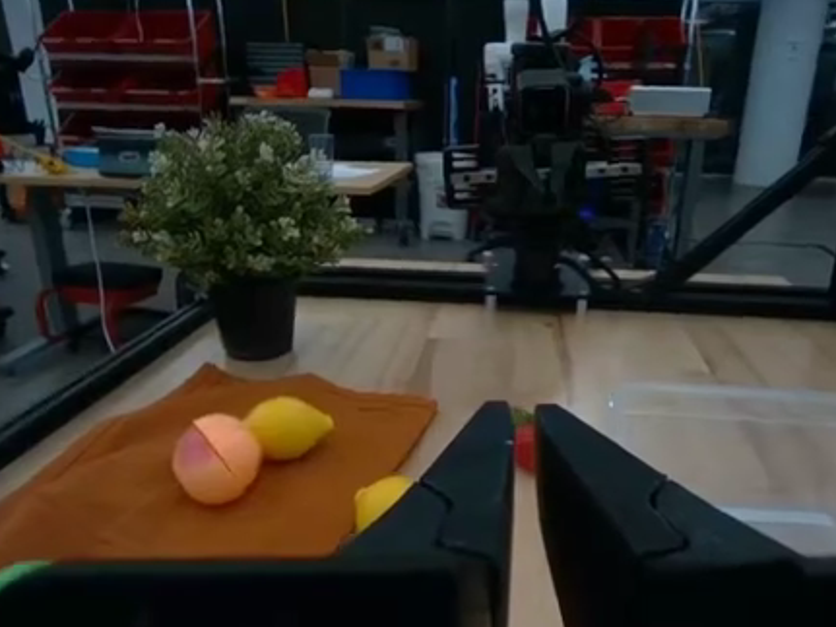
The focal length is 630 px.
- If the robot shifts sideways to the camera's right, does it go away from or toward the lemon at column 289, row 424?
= away from
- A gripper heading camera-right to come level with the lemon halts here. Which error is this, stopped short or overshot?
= overshot
